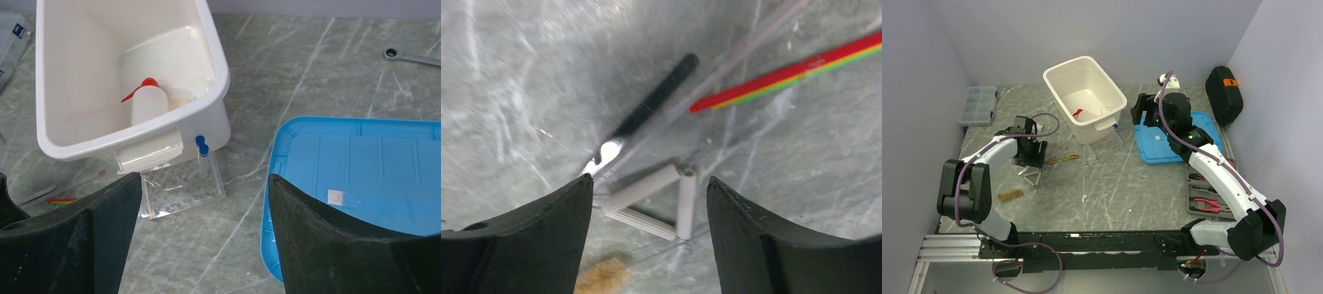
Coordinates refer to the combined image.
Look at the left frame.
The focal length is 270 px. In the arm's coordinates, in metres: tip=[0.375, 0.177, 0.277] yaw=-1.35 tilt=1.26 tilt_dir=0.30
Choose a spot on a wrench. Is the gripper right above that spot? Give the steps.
Wrench: pixel (421, 58)
Spot straight below the gripper: (255, 224)
Gap right in the picture ≈ 0.274 m
Gap up in the picture ≈ 0.242 m
Picture right, in the arm's axes = (cos(yaw), sin(yaw)) = (cos(-1.35), sin(-1.35)) = (0.219, -0.976)
Picture up, in the arm's axes = (-sin(yaw), cos(yaw)) = (0.976, 0.219)
Move = gap right * picture right + gap up * picture up = 0.274 * (0.219, -0.976) + 0.242 * (0.976, 0.219) = (0.296, -0.214) m
Goal = tip + move = (0.375, 0.177) + (0.296, -0.214) = (0.671, -0.037) m
Distance to move = sqrt(0.296^2 + (-0.214)^2) = 0.365 m
Lined up (within 0.02 m)? 0.365 >= 0.02, so no
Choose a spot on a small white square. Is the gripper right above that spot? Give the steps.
Small white square: pixel (334, 196)
Spot straight below the gripper: (255, 224)
Gap right in the picture ≈ 0.112 m
Gap up in the picture ≈ 0.033 m
Picture right, in the arm's axes = (cos(yaw), sin(yaw)) = (cos(-1.35), sin(-1.35)) = (0.219, -0.976)
Picture up, in the arm's axes = (-sin(yaw), cos(yaw)) = (0.976, 0.219)
Move = gap right * picture right + gap up * picture up = 0.112 * (0.219, -0.976) + 0.033 * (0.976, 0.219) = (0.057, -0.102) m
Goal = tip + move = (0.375, 0.177) + (0.057, -0.102) = (0.432, 0.075) m
Distance to move = sqrt(0.057^2 + (-0.102)^2) = 0.117 m
Lined up (within 0.02 m)? 0.117 >= 0.02, so no
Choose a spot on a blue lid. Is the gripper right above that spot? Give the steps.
Blue lid: pixel (378, 165)
Spot straight below the gripper: (255, 224)
Gap right in the picture ≈ 0.175 m
Gap up in the picture ≈ 0.072 m
Picture right, in the arm's axes = (cos(yaw), sin(yaw)) = (cos(-1.35), sin(-1.35)) = (0.219, -0.976)
Picture up, in the arm's axes = (-sin(yaw), cos(yaw)) = (0.976, 0.219)
Move = gap right * picture right + gap up * picture up = 0.175 * (0.219, -0.976) + 0.072 * (0.976, 0.219) = (0.109, -0.155) m
Goal = tip + move = (0.375, 0.177) + (0.109, -0.155) = (0.484, 0.022) m
Distance to move = sqrt(0.109^2 + (-0.155)^2) = 0.189 m
Lined up (within 0.02 m)? 0.189 >= 0.02, so no
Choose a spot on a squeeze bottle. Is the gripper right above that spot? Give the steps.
Squeeze bottle: pixel (149, 105)
Spot straight below the gripper: (255, 224)
Gap right in the picture ≈ -0.146 m
Gap up in the picture ≈ 0.174 m
Picture right, in the arm's axes = (cos(yaw), sin(yaw)) = (cos(-1.35), sin(-1.35)) = (0.219, -0.976)
Picture up, in the arm's axes = (-sin(yaw), cos(yaw)) = (0.976, 0.219)
Move = gap right * picture right + gap up * picture up = -0.146 * (0.219, -0.976) + 0.174 * (0.976, 0.219) = (0.138, 0.181) m
Goal = tip + move = (0.375, 0.177) + (0.138, 0.181) = (0.513, 0.358) m
Distance to move = sqrt(0.138^2 + 0.181^2) = 0.228 m
Lined up (within 0.02 m)? 0.228 >= 0.02, so no
